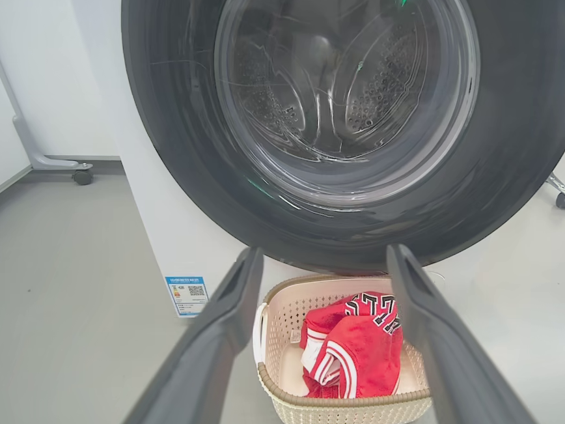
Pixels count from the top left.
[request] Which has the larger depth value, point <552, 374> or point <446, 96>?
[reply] point <552, 374>
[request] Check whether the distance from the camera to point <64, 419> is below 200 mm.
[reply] no
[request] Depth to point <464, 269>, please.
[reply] 547 mm
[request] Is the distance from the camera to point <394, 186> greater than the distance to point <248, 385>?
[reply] no
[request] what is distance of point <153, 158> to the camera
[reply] 438 mm
